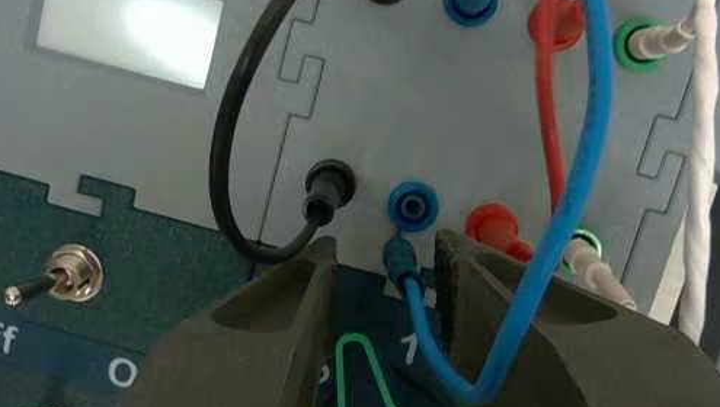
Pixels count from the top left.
The estimated distance from the surface at x=486, y=153 to the surface at x=502, y=61 is 2.4 centimeters.
Comparing the surface at x=589, y=324 and the display seen at x=128, y=19, the smaller distance from the camera belongs to the surface at x=589, y=324.
The direct distance between the surface at x=589, y=324 and the display seen at x=128, y=19 works out to 13.6 centimeters.
The 3D distance between the surface at x=67, y=268 and the surface at x=301, y=87 comes to 8.4 centimeters.
Between the surface at x=425, y=166 and the surface at x=435, y=178, the distance is 0.4 centimeters.
